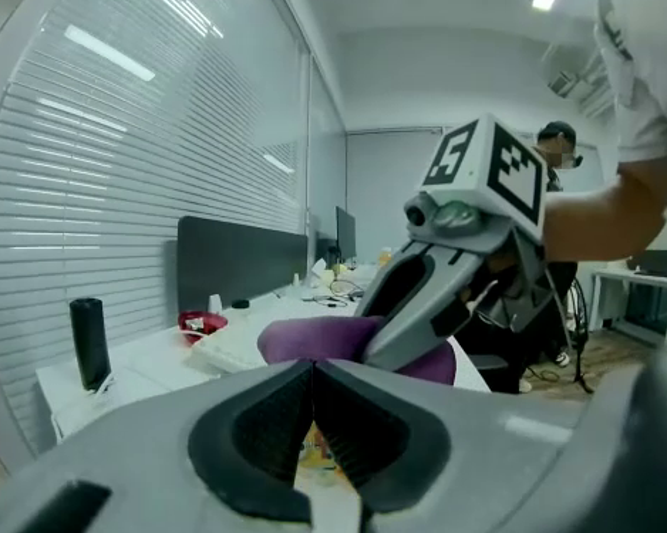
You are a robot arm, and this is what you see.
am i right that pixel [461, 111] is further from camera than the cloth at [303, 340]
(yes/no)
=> yes
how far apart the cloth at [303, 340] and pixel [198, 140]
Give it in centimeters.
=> ~63.2 centimeters
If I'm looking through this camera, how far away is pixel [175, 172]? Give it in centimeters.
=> It's about 41.7 centimeters away.
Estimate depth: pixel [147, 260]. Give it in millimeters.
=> It's roughly 365 millimeters from the lens.
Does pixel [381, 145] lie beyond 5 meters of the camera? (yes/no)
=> no
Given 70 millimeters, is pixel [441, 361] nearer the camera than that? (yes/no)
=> no
